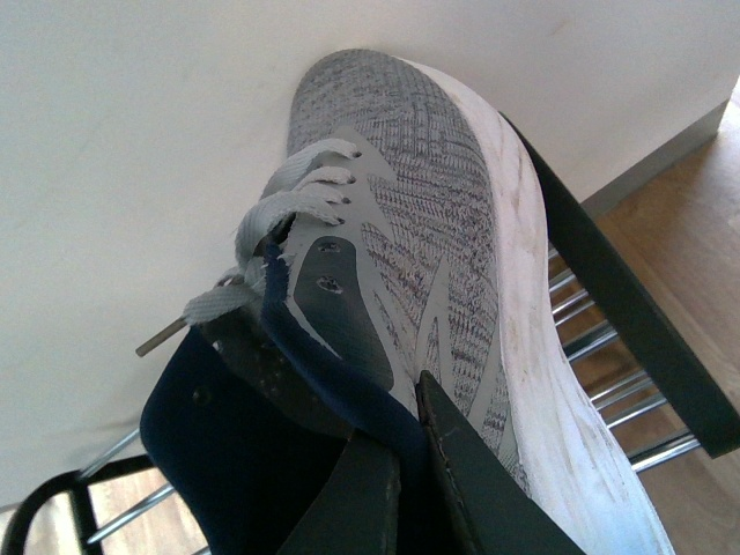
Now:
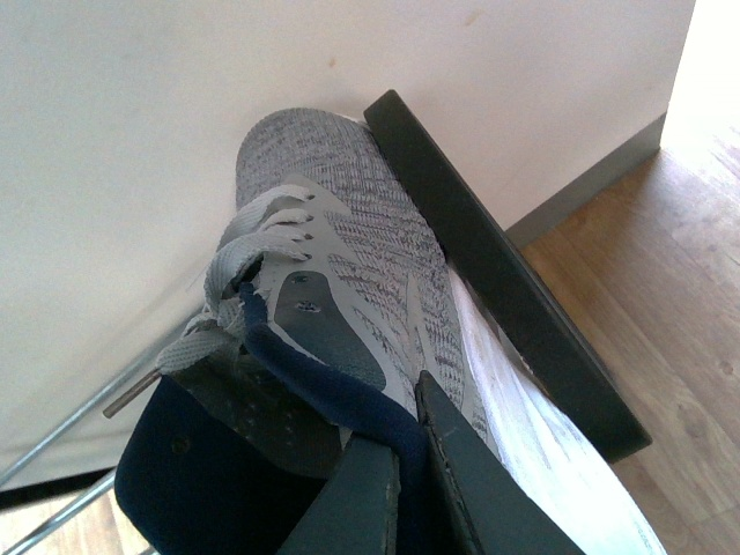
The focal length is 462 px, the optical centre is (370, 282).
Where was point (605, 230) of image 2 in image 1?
[657, 217]
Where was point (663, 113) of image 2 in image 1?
[724, 101]
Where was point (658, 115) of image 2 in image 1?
[720, 102]
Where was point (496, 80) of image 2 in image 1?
[571, 80]
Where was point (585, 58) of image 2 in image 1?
[657, 53]
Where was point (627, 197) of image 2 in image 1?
[681, 183]
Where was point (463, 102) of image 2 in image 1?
[538, 103]
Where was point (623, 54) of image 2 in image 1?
[694, 47]
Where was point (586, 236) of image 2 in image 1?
[637, 223]
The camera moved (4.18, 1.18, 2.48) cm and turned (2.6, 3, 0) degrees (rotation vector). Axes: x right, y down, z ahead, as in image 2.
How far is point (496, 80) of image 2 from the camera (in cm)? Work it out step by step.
Match in image 1: (571, 80)
Lens distortion: small
With the camera's turn undone = (571, 80) rotated by (-2.6, -3, 0) degrees = (540, 108)
Parallax in x = 540 − 496 = 44 px
Pixels from centre = 540 − 370 = 170 px
Depth = (focal length × move right − pixels from centre × move ahead) ÷ parallax = (462 × 4.18 − 170 × 2.48) ÷ 44 = (1931.16 − 421.6) ÷ 44 = 1509.56 ÷ 44 = 34.3 cm
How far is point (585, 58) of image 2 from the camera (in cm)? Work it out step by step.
Match in image 1: (657, 53)
Lens distortion: small
With the camera's turn undone = (657, 53) rotated by (-2.6, -3, 0) degrees = (619, 85)
Parallax in x = 619 − 585 = 34 px
Pixels from centre = 619 − 370 = 249 px
Depth = (focal length × move right − pixels from centre × move ahead) ÷ parallax = (462 × 4.18 − 249 × 2.48) ÷ 34 = (1931.16 − 617.52) ÷ 34 = 1313.64 ÷ 34 = 38.6 cm
